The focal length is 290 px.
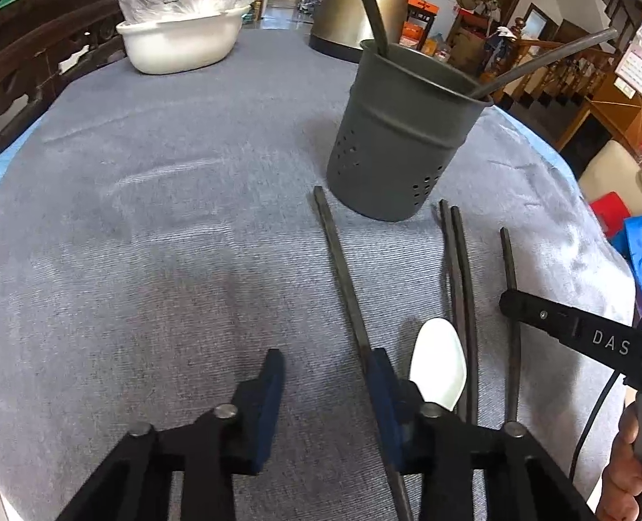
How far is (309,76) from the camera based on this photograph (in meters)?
0.32

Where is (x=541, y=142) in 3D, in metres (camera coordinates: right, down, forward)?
(0.439, -0.248, 0.418)

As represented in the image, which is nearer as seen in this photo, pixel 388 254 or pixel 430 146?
pixel 430 146

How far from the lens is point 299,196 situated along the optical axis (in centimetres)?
18.8

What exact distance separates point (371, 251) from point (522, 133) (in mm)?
519

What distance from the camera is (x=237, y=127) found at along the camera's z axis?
0.729 feet

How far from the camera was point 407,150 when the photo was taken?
15.0cm

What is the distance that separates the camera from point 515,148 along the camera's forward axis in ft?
1.17

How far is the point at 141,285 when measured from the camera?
13.2cm

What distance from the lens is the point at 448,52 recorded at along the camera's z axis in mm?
3217

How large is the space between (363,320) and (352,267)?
34 mm

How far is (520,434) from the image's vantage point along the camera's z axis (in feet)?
0.19

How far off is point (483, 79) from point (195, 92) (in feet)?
10.82

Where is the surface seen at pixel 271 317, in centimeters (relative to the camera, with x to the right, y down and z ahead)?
(-2.5, 2.8, 13.9)

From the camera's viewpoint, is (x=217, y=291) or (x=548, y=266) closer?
(x=217, y=291)

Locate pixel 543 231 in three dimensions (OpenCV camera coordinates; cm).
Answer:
(24.3, -3.7, 24.6)

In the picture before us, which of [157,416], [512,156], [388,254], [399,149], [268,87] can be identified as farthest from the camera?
[512,156]

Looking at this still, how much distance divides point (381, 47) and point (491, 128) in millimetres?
345

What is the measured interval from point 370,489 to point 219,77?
40.5 centimetres

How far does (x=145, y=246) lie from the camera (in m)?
0.14

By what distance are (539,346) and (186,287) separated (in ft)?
0.79

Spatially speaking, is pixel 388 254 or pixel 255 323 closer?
pixel 255 323

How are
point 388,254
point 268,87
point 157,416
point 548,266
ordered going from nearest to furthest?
point 157,416
point 388,254
point 548,266
point 268,87
